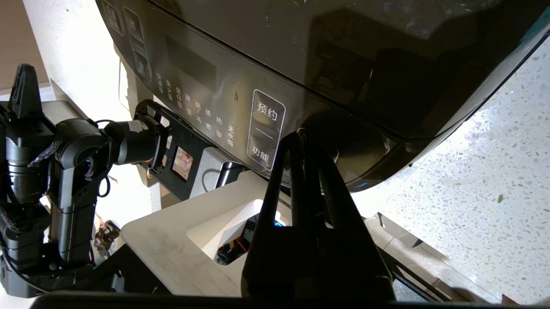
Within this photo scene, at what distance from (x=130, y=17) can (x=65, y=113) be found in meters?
0.955

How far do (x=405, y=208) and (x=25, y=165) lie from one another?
53.0 centimetres

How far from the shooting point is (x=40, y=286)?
1.629ft

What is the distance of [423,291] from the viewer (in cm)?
34.5

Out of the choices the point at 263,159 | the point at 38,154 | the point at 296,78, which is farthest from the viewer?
the point at 38,154

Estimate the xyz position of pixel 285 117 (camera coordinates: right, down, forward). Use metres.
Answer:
(0.004, -0.018, 0.135)

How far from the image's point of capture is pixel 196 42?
146mm

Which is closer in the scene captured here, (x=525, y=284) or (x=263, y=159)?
(x=263, y=159)

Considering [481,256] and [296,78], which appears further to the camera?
[481,256]

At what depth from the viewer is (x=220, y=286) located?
0.251 meters

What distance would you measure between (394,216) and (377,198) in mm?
30

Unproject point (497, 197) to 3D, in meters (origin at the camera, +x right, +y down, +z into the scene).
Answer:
(0.217, 0.043, 0.271)

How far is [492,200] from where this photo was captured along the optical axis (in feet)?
0.899

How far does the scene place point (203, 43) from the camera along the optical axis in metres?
0.143

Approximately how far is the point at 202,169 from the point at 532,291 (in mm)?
477

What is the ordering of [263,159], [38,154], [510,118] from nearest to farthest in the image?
1. [263,159]
2. [510,118]
3. [38,154]

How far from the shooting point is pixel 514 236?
27.5cm

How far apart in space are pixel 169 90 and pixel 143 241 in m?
0.157

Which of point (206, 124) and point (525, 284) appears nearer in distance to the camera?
point (206, 124)

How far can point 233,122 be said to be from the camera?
163mm

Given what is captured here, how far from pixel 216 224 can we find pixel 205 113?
198 millimetres

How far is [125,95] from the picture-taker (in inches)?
26.71

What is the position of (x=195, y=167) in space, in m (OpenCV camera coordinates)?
(-0.153, 0.025, 0.525)
